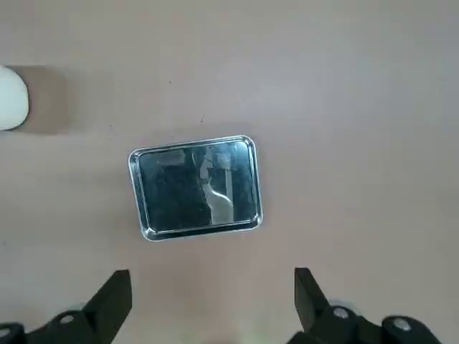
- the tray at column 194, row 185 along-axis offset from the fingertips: 44.2 centimetres
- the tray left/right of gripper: left
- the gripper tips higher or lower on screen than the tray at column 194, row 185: lower
